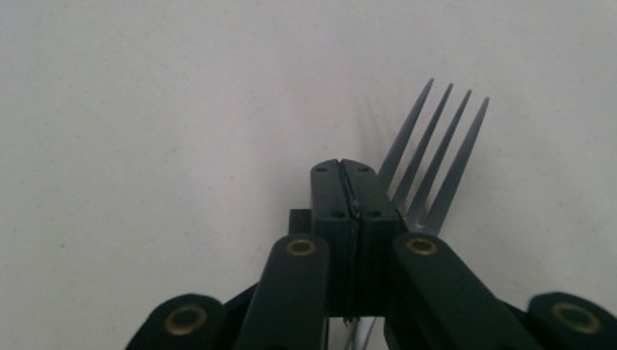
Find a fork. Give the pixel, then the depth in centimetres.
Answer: <435, 162>, 11.8 cm
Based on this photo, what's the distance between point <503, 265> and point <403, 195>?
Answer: About 4.4 cm apart.
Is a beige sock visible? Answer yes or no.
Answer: no
